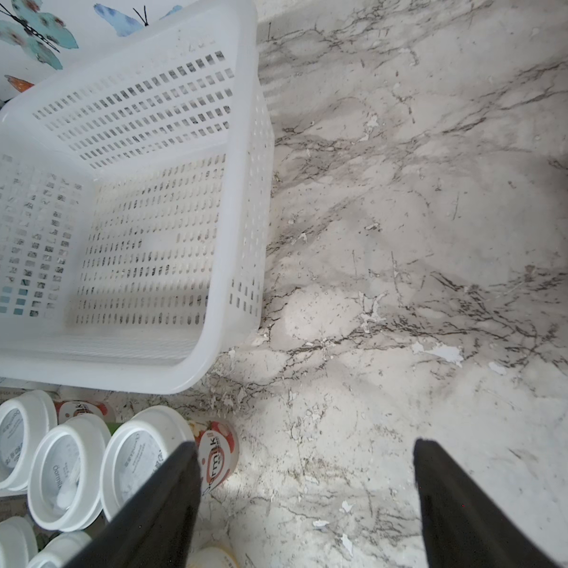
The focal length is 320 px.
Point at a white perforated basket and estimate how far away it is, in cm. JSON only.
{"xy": [115, 214], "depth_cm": 38.7}
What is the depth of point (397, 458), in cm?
21.2
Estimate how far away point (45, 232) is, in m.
0.367
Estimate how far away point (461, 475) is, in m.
0.080
